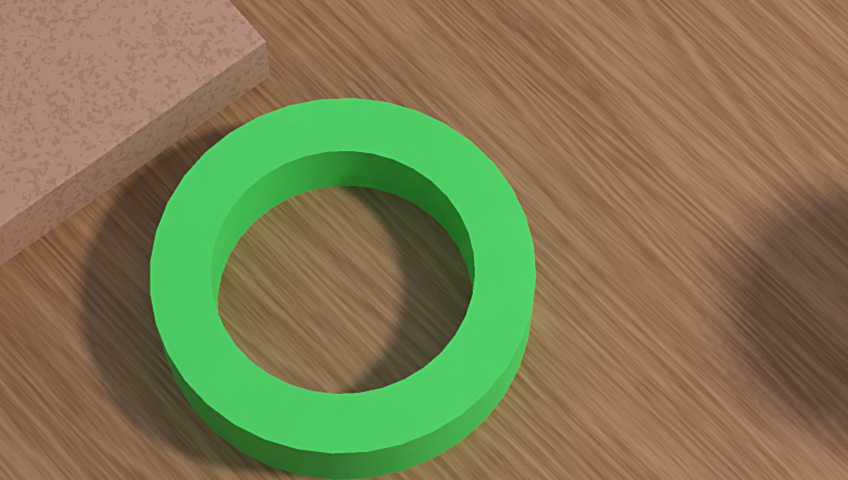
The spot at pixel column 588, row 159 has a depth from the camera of 26 inches.
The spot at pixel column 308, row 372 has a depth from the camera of 25 inches.
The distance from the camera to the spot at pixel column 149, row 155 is 26 inches.
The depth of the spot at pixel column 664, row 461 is 25 inches.
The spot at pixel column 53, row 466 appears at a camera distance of 25 inches.
